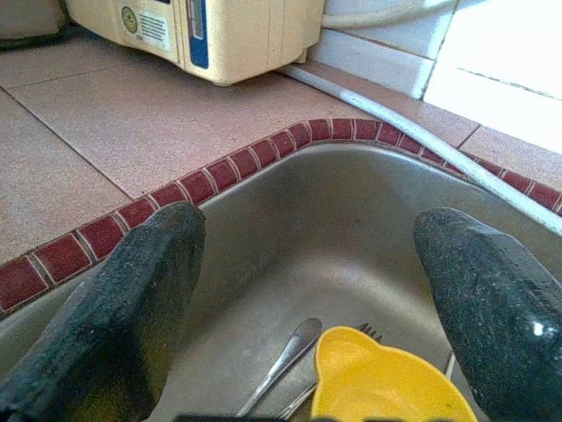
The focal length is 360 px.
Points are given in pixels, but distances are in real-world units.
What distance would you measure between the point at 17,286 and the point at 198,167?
0.359 feet

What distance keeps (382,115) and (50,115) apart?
9.65 inches

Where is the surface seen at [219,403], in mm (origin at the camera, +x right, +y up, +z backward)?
(-43, -142, -246)

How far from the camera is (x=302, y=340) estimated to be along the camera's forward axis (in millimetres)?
288

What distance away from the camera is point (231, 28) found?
23.7 cm

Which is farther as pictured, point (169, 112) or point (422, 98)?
point (422, 98)

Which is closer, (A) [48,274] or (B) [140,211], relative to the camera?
(A) [48,274]

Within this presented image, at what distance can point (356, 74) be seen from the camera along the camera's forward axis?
0.353 meters

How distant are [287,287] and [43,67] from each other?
0.930ft

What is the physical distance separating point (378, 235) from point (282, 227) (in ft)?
0.290

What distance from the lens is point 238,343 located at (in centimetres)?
27.4

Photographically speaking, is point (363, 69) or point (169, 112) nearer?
point (169, 112)

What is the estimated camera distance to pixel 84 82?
0.283 metres

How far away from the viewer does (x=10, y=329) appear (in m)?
0.141

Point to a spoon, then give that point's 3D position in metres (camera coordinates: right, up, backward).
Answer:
(282, 360), at (0.002, -0.125, -0.276)

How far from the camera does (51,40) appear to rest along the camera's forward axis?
1.117 ft

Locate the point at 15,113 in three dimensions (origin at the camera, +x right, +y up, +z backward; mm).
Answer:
(-183, 63, -239)

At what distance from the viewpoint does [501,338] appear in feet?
0.204
